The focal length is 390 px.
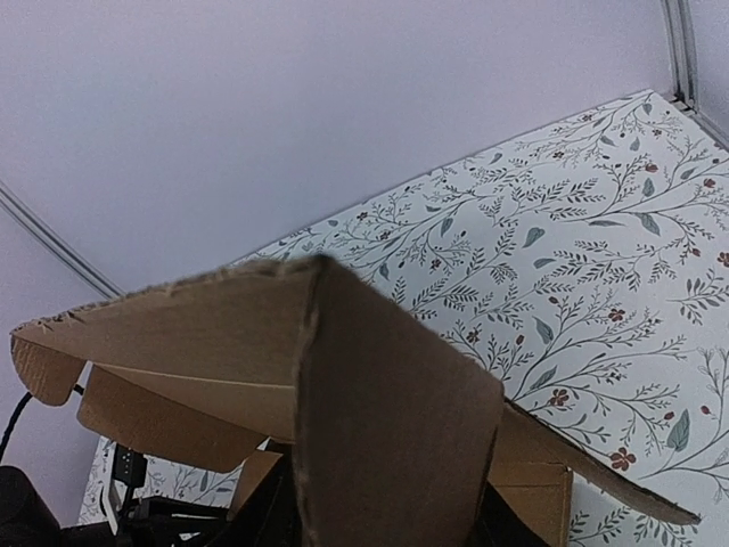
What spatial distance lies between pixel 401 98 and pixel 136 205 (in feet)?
1.675

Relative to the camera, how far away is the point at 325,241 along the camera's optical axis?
1.968 feet

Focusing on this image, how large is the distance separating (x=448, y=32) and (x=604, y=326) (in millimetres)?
386

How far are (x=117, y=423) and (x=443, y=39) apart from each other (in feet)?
1.734

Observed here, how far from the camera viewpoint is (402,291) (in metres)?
0.449

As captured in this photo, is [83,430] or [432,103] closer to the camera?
[432,103]

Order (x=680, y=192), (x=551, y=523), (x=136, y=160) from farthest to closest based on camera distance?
(x=136, y=160)
(x=680, y=192)
(x=551, y=523)

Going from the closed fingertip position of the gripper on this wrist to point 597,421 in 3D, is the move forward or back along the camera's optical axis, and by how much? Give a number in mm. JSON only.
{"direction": "forward", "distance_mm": 156}

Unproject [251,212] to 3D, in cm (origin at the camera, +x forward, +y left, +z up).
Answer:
(64.4, 19.7, 10.1)

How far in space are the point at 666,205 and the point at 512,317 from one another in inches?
8.31

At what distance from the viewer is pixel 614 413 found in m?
0.245

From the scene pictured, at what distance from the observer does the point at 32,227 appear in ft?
2.095

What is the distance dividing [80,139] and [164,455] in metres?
0.579

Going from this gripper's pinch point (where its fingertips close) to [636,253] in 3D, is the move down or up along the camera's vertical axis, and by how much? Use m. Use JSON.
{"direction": "up", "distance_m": 0.070}

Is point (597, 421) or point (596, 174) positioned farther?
point (596, 174)

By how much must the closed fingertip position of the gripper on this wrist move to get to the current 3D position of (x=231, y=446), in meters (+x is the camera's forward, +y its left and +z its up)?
(0.190, 0.111, -0.090)

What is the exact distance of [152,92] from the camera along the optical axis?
480 millimetres

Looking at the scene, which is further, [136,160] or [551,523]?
[136,160]

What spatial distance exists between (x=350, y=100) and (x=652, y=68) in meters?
0.454

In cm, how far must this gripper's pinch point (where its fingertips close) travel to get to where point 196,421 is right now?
21.7

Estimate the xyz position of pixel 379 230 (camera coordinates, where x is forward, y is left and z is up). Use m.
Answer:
(0.544, -0.019, 0.057)

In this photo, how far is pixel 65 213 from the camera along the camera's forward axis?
644 millimetres

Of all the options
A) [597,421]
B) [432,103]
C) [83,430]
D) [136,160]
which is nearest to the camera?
[597,421]

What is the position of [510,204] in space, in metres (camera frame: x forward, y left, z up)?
(0.443, -0.175, 0.081)

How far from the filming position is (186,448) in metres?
0.259

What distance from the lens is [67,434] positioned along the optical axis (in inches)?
22.80

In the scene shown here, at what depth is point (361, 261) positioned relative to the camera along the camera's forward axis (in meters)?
0.521
